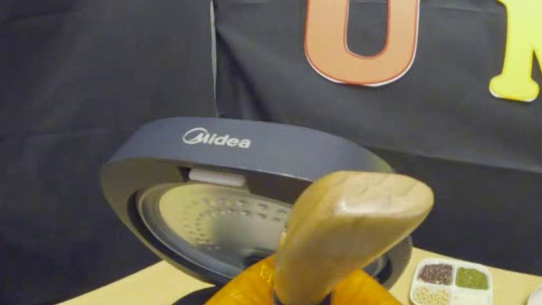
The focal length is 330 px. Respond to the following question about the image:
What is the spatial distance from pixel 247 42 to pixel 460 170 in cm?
63.5

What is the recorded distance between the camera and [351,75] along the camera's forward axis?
28.12 inches

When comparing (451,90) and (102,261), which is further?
(102,261)

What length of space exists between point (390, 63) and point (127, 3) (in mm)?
695

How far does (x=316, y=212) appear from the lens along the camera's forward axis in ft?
0.256

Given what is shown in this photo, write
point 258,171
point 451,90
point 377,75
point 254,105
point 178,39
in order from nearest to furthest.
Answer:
point 258,171 < point 451,90 < point 377,75 < point 178,39 < point 254,105

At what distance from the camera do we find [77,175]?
0.727 meters

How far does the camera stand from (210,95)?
80.8 cm

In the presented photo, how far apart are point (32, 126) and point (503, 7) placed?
113.0 centimetres

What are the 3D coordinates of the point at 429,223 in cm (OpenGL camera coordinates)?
(38.5, -20.6, -70.3)

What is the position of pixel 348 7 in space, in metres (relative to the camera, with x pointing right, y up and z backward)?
(0.177, 0.384, -0.662)

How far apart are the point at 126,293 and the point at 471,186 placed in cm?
75.8

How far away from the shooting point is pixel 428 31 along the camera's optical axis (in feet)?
1.943

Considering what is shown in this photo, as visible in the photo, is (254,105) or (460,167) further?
(254,105)

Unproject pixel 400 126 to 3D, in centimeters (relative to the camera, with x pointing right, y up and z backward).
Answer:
(29.6, 6.5, -68.9)

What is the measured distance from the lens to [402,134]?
0.693 m

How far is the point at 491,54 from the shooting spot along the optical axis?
53.2 centimetres

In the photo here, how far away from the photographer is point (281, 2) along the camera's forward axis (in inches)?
27.94

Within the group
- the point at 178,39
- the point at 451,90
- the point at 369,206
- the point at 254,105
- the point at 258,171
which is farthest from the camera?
the point at 254,105

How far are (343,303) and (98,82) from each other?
0.816 m

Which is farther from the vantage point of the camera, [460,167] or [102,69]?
[102,69]

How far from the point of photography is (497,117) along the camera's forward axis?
1.844 ft

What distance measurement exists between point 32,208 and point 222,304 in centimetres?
82.2
